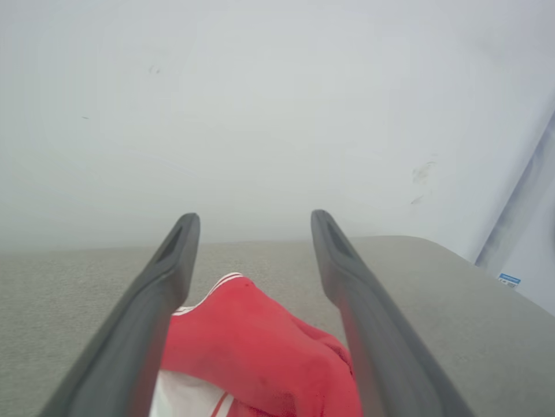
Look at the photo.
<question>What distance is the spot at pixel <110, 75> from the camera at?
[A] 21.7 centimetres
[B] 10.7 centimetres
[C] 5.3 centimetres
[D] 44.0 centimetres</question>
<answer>[D]</answer>
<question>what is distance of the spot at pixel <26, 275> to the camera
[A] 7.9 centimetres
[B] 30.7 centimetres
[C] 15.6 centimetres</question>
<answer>[B]</answer>
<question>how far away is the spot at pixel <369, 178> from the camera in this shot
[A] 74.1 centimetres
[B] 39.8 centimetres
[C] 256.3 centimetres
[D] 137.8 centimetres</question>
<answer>[A]</answer>
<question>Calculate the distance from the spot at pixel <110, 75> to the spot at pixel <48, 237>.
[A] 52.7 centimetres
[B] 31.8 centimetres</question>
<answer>[B]</answer>
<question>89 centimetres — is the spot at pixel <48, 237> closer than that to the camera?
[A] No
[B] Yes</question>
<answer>[B]</answer>
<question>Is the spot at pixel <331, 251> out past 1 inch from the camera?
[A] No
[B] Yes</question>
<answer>[B]</answer>
